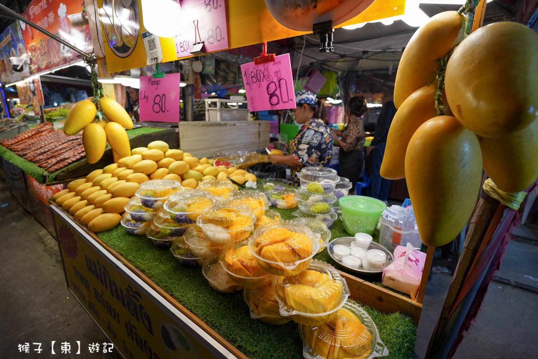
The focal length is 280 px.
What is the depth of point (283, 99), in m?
1.018
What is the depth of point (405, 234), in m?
0.977
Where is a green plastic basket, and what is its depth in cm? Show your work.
Position in the image: (361, 213)
Opposite edges: (341, 216), (384, 209)
Span in the image = sqrt((384 - 341)**2 + (216 - 209)**2) = 44 px
True span ~ 16.9 cm
Distance from the camera = focal length * true span / span in the image = 280 * 16.9 / 44 = 107.5 cm
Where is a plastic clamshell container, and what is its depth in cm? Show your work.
Position in the image: (311, 294)
Opposite edges: (277, 301), (347, 285)
Span in the image = sqrt((347 - 277)**2 + (301 - 285)**2) = 72 px
True span ~ 16.9 cm
Distance from the camera = focal length * true span / span in the image = 280 * 16.9 / 72 = 65.7 cm
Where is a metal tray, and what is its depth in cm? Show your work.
Position in the image: (372, 246)
Opposite edges: (328, 247), (391, 262)
Span in the image = sqrt((391 - 328)**2 + (262 - 247)**2) = 65 px
True span ~ 24.3 cm
Distance from the camera = focal length * true span / span in the image = 280 * 24.3 / 65 = 104.7 cm
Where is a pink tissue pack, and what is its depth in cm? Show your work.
Position in the image: (405, 270)
Opposite edges: (397, 290), (412, 246)
Span in the image = sqrt((412 - 397)**2 + (290 - 246)**2) = 46 px
True span ~ 14.0 cm
Distance from the camera = focal length * true span / span in the image = 280 * 14.0 / 46 = 85.2 cm
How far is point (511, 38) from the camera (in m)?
0.337
